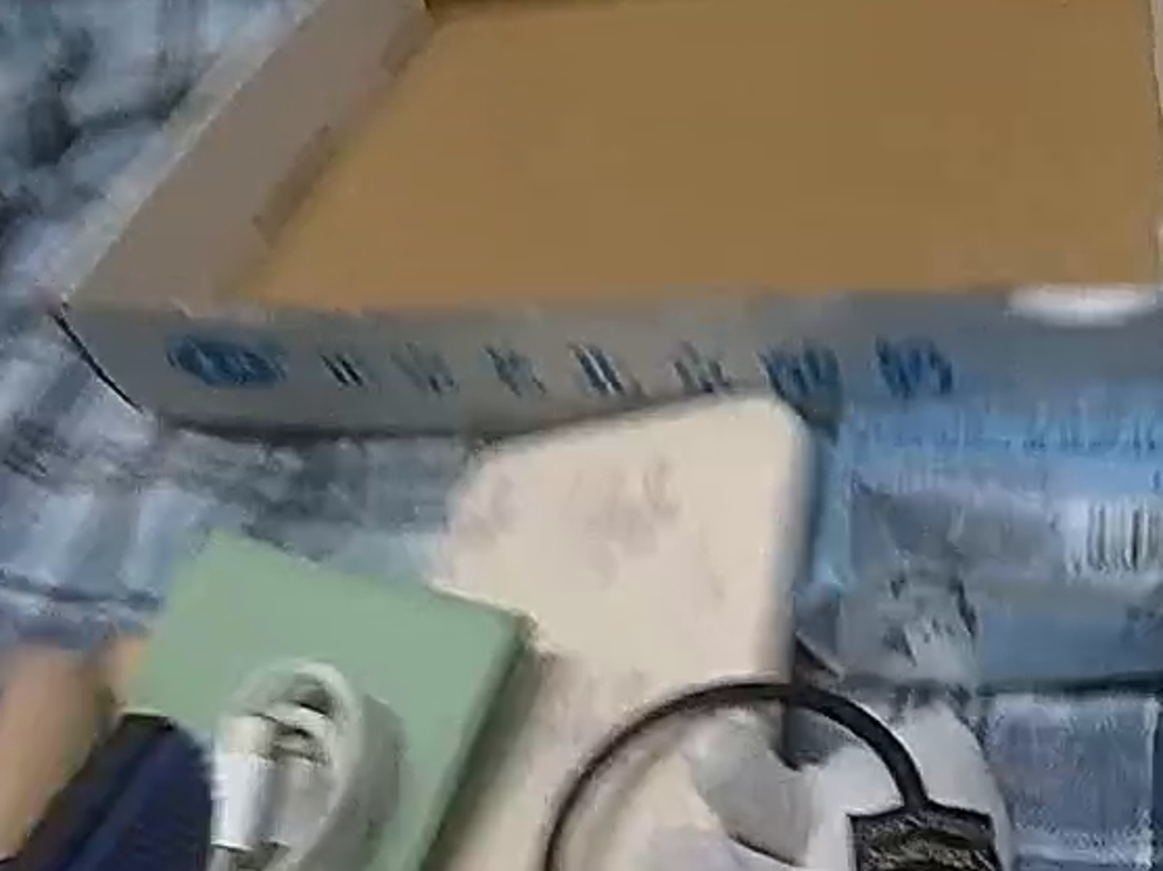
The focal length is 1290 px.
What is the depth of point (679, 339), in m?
0.218
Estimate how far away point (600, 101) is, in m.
0.341
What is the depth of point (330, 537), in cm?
25.5
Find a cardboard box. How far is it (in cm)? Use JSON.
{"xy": [827, 132], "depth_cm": 30.4}
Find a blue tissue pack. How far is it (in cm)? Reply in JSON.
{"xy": [1049, 539], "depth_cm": 17.5}
